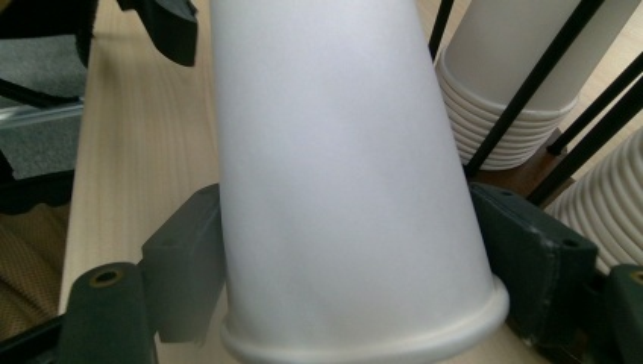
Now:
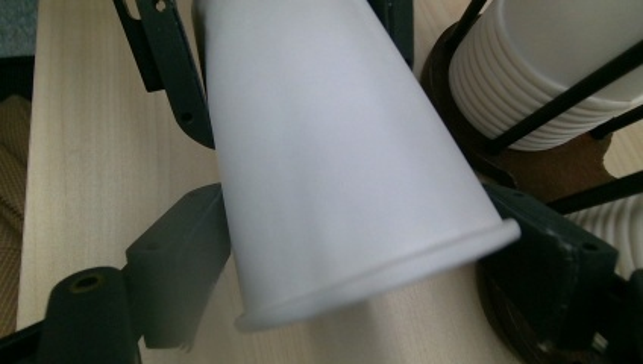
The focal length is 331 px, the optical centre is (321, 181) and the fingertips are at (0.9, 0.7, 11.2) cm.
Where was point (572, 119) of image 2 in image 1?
[521, 132]
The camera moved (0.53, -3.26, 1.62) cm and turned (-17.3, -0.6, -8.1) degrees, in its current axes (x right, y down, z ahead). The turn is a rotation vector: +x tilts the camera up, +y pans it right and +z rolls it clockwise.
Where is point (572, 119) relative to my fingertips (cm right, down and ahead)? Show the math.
Match in image 1: (521, 132)
Lens distortion: small
Without the rotation = (521, 132) rotated by (17.3, 0.6, 8.1) degrees = (556, 54)
Parallax in y = 54 - 119 = -65 px
Pixels from centre = 54 - 181 = -127 px
Depth = (focal length × move down - pixels from centre × move ahead) / parallax = (331 × (-3.26) - (-127) × 1.62) / (-65) = (-1079.06 - (-205.74)) / (-65) = -873.32 / (-65) = 13.4 cm
Right of the camera ≈ 10.3 cm
Down from the camera ≈ -2.6 cm
From the fingertips = (right, down, depth) - fingertips = (10.3, -2.6, 13.4) - (0.9, 0.7, 11.2) = (9.4, -3.3, 2.2) cm
Between the fingers? no
